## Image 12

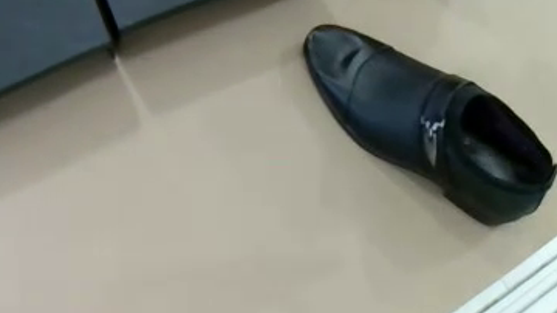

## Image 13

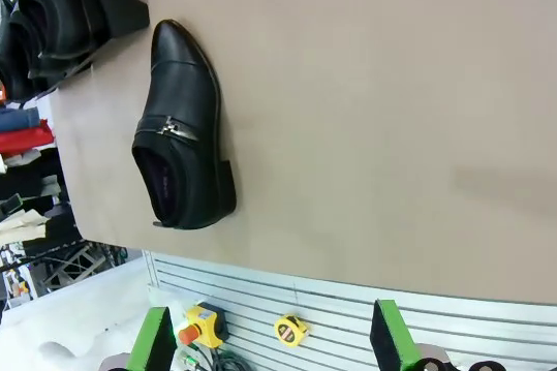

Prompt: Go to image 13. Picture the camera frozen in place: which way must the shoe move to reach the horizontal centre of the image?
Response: Right.

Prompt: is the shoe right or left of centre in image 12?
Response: Right.

